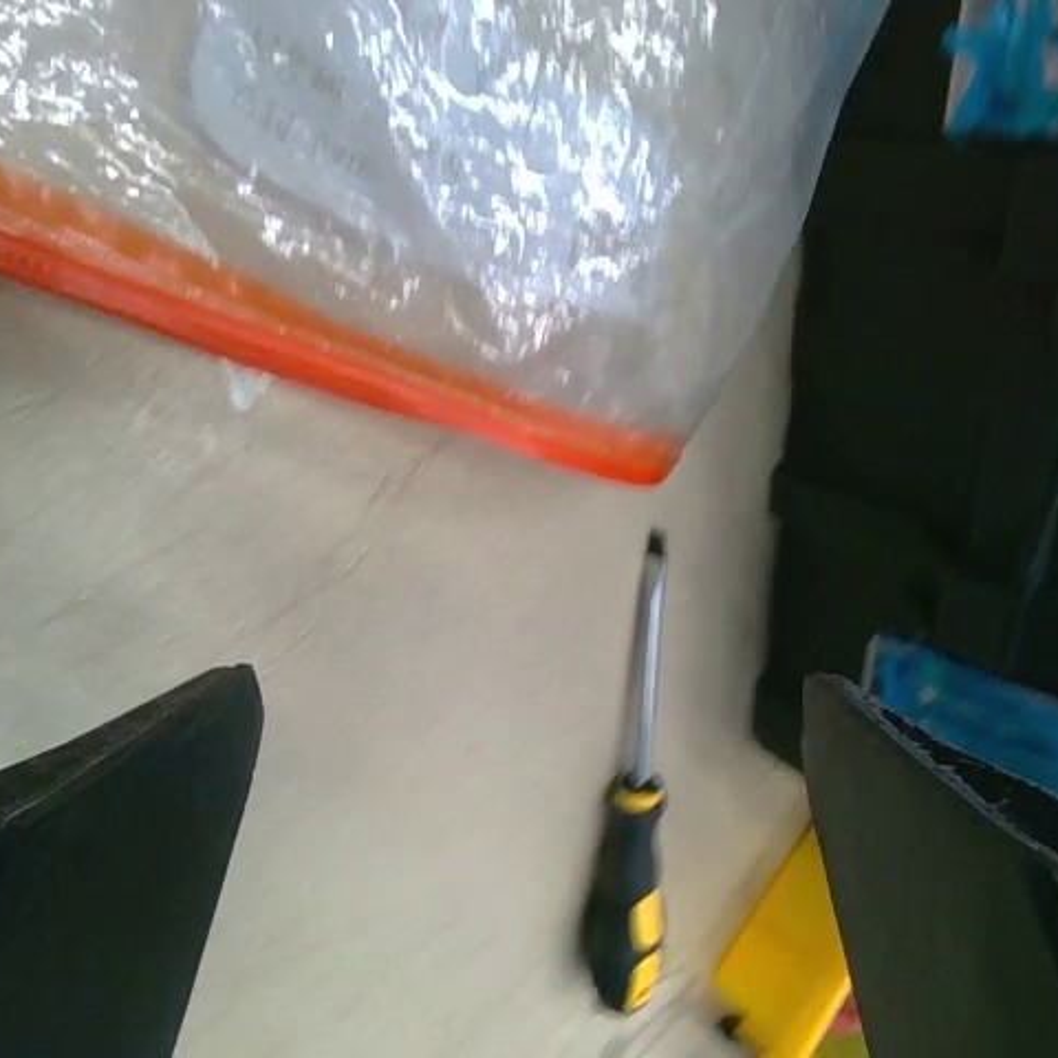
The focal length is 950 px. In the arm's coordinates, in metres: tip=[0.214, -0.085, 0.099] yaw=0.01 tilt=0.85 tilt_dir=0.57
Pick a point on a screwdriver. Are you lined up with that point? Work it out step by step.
Screwdriver: at (622, 920)
Going straight down, the gripper lands at: (245, 516)
Gap right in the image ≈ 0.117 m
Gap up in the image ≈ -0.195 m
Image right, in the arm's axes = (cos(yaw), sin(yaw)) = (cos(0.01), sin(0.01)) = (1.000, 0.010)
Image up, in the arm's axes = (-sin(yaw), cos(yaw)) = (-0.010, 1.000)
Move = gap right * image right + gap up * image up = 0.117 * (1.000, 0.010) + (-0.195) * (-0.010, 1.000) = (0.119, -0.194) m
Goal = tip + move = (0.214, -0.085) + (0.119, -0.194) = (0.333, -0.279) m
Distance to move = sqrt(0.119^2 + (-0.194)^2) = 0.228 m
Lined up (within 0.02 m)? 0.228 >= 0.02, so no
